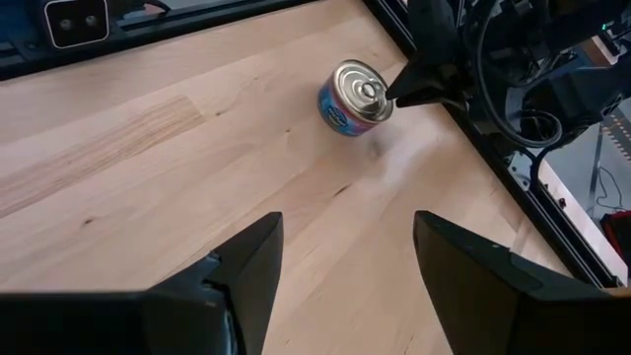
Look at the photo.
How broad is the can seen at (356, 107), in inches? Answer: 3.5
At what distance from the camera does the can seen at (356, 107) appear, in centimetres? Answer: 36.4
